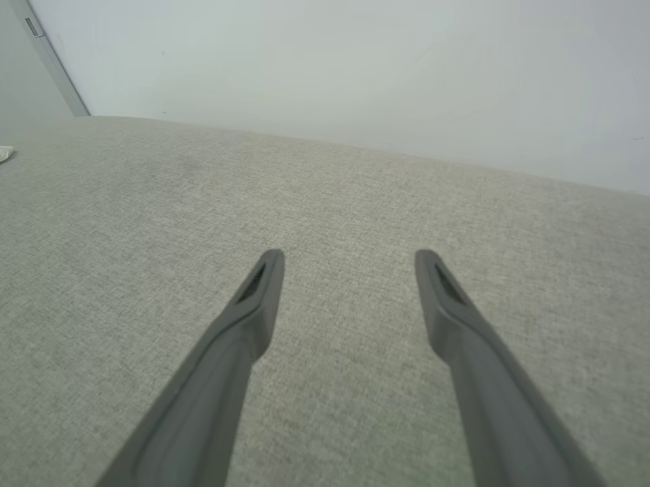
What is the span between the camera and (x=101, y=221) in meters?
0.232

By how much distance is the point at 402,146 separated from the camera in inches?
17.98

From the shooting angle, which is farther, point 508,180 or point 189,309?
point 508,180

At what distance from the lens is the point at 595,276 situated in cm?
15.4

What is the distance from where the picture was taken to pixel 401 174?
0.260 metres

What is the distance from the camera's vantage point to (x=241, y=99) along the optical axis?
1.791 ft

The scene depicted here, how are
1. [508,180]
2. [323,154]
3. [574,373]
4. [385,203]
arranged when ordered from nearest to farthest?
[574,373] → [385,203] → [508,180] → [323,154]

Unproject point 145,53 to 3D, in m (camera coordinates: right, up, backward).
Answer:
(-0.318, 0.338, -0.586)

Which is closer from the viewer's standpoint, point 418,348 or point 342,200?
point 418,348

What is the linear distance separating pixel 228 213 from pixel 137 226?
0.059 m

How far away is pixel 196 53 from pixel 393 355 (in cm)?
58.1

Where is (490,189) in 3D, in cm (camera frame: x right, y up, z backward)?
(12.0, 3.9, -23.2)

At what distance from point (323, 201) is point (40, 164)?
303 mm

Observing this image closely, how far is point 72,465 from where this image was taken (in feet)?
0.384

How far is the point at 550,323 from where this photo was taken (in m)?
0.137

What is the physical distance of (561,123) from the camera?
1.145 feet

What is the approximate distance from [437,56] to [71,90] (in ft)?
2.709

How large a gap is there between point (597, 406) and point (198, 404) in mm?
133

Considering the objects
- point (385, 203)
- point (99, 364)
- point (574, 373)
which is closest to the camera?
point (574, 373)

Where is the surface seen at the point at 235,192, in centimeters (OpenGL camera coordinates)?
(-6.6, 3.8, -24.7)

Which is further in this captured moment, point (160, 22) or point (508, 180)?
point (160, 22)

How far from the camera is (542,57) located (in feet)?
1.056

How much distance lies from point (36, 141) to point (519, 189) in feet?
1.726
